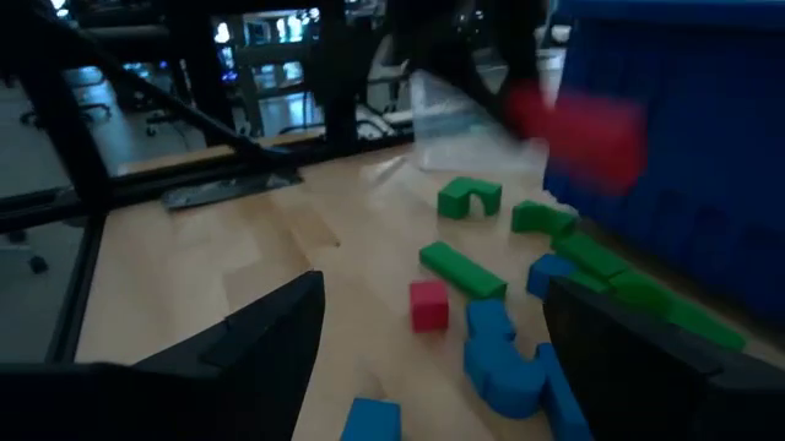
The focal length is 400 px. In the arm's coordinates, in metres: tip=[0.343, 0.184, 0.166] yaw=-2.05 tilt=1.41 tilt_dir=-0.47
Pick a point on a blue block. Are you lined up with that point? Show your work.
Blue block: at (374, 415)
Going straight down, the gripper lands: below the picture
Error right in the picture ≈ -0.036 m
Error up in the picture ≈ 0.060 m
Picture right, in the arm's axes = (cos(yaw), sin(yaw)) = (cos(-2.05), sin(-2.05)) = (-0.461, -0.887)
Picture up, in the arm's axes = (-sin(yaw), cos(yaw)) = (0.887, -0.461)
Move = error right * picture right + error up * picture up = -0.036 * (-0.461, -0.887) + 0.060 * (0.887, -0.461) = (0.070, 0.004) m
Target = tip + move = (0.343, 0.184) + (0.070, 0.004) = (0.413, 0.188) m
Distance to move = sqrt(0.070^2 + 0.004^2) = 0.070 m
Lined up (within 0.02 m)? 0.070 >= 0.02, so no
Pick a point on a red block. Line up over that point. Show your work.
Red block: at (429, 306)
Going straight down, the gripper lands: below the picture
Error right in the picture ≈ 0.003 m
Error up in the picture ≈ 0.154 m
Picture right, in the arm's axes = (cos(yaw), sin(yaw)) = (cos(-2.05), sin(-2.05)) = (-0.461, -0.887)
Picture up, in the arm's axes = (-sin(yaw), cos(yaw)) = (0.887, -0.461)
Move = error right * picture right + error up * picture up = 0.003 * (-0.461, -0.887) + 0.154 * (0.887, -0.461) = (0.135, -0.074) m
Target = tip + move = (0.343, 0.184) + (0.135, -0.074) = (0.478, 0.110) m
Distance to move = sqrt(0.135^2 + (-0.074)^2) = 0.154 m
Lined up already (within 0.02 m)? 0.154 >= 0.02, so no
